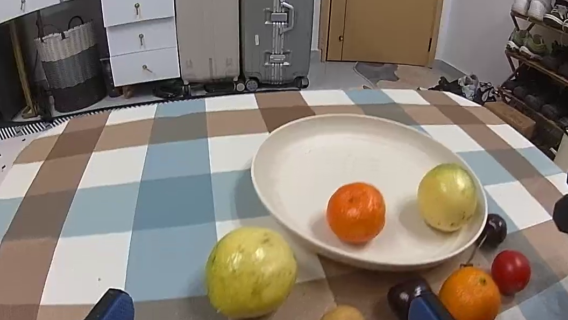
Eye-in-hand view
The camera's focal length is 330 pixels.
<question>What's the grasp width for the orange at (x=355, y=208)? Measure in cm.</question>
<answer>To grasp the orange at (x=355, y=208), the gripper must open about 4 centimeters.</answer>
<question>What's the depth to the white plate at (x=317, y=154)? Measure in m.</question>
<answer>Along the camera's viewing axis, the white plate at (x=317, y=154) is 0.31 meters out.</answer>
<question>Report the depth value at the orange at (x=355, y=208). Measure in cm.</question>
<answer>The orange at (x=355, y=208) has a depth from the camera of 21 centimeters.</answer>
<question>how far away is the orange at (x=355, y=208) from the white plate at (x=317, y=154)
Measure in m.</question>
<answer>Between the white plate at (x=317, y=154) and the orange at (x=355, y=208), the distance is 0.12 meters.</answer>
